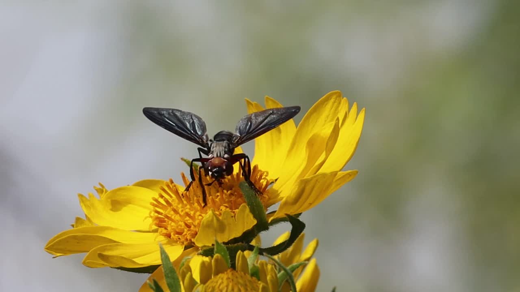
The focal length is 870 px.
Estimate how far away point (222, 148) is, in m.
0.112
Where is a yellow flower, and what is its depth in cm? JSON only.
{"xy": [226, 208], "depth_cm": 11.0}
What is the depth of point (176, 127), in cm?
11.8
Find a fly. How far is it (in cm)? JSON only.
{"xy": [220, 138], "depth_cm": 11.5}
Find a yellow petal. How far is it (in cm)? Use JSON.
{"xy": [94, 239], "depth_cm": 10.7}
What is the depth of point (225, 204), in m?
0.110
